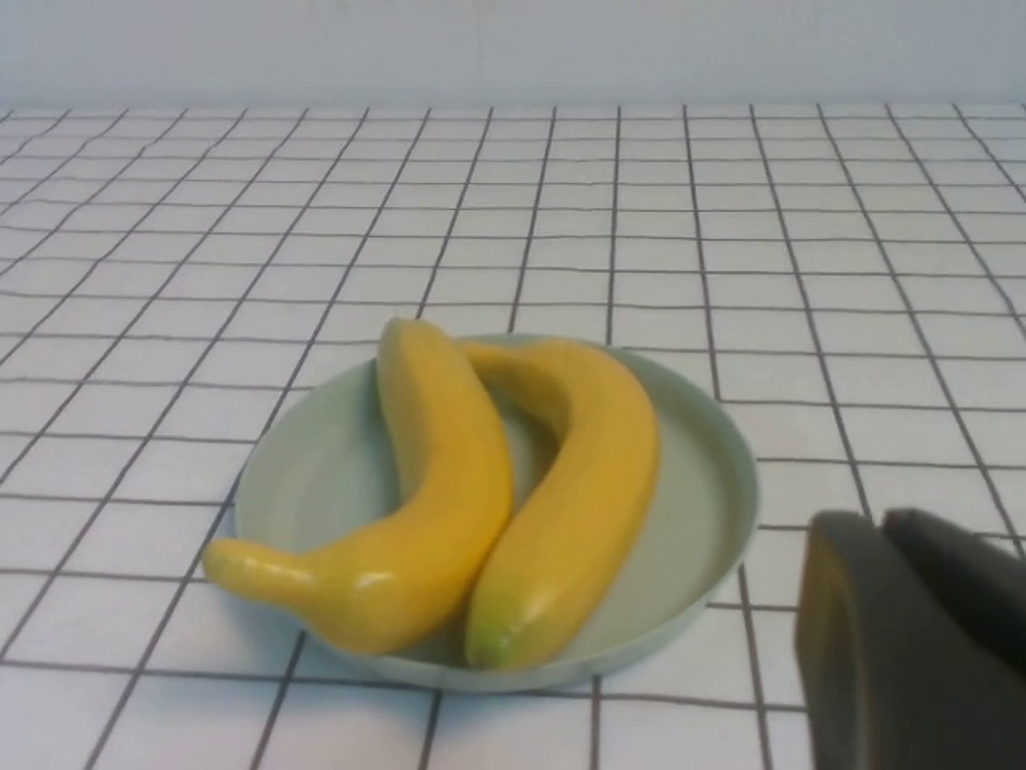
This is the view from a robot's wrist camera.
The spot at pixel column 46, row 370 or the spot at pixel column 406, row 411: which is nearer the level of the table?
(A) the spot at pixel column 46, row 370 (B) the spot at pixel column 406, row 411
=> A
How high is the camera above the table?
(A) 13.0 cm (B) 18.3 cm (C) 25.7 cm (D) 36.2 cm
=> C
